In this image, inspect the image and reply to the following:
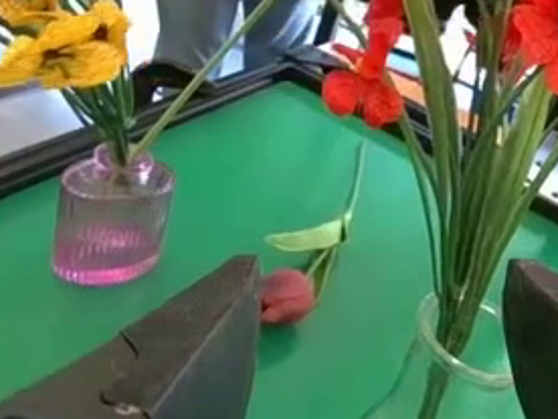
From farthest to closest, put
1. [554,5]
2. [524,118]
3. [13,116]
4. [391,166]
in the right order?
1. [13,116]
2. [391,166]
3. [524,118]
4. [554,5]

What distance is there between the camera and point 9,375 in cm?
34.6

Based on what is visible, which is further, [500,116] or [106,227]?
[106,227]

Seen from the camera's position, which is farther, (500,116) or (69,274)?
(69,274)

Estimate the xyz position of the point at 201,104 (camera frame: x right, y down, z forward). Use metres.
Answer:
(-0.073, -0.101, 0.625)

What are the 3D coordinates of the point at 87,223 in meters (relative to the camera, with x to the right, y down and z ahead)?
(-0.105, 0.007, 0.370)

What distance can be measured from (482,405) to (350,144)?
0.441 m

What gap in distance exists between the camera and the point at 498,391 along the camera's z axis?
0.235 m

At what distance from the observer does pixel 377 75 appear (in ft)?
0.709

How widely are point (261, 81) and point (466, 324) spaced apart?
1.661 ft

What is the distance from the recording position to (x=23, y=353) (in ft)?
1.180

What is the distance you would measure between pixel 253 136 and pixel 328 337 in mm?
248

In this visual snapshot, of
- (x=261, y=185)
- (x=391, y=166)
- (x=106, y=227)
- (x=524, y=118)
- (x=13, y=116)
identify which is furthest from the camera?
(x=13, y=116)

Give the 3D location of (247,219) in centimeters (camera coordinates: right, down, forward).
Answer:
(-2.3, 0.7, 51.1)

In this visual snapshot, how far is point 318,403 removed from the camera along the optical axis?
38.5cm

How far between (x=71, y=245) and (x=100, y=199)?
4.5 cm

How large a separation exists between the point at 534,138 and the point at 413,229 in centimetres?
35.7

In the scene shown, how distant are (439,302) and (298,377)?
0.172 meters

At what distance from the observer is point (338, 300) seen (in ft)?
1.520

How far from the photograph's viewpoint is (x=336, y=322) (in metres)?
0.443

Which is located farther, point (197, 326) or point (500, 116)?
point (500, 116)

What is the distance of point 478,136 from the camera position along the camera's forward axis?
21.8cm

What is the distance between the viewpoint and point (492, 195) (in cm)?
22.2
